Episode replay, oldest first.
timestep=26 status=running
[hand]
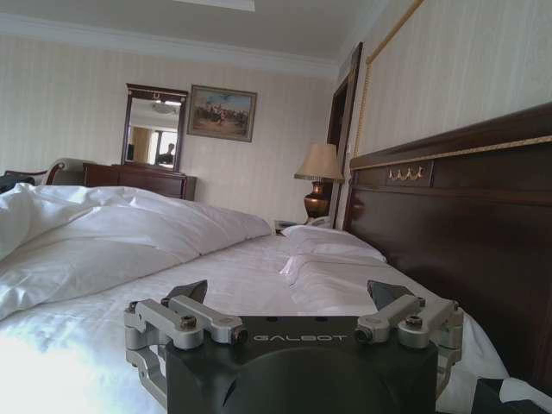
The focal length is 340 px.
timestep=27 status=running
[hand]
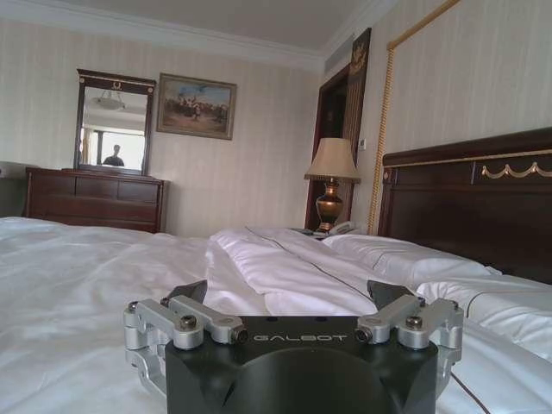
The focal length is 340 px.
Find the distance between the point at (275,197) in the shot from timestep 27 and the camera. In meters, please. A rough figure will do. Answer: about 3.9 m
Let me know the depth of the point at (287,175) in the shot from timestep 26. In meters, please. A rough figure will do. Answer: about 4.2 m
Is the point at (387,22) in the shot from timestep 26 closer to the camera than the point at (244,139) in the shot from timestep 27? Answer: yes
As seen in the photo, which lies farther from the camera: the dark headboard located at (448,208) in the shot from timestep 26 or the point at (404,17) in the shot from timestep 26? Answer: the point at (404,17) in the shot from timestep 26
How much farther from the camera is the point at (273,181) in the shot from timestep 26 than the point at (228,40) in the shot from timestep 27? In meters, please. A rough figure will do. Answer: 0.6 m
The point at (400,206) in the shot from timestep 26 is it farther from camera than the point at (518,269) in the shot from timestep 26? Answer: yes
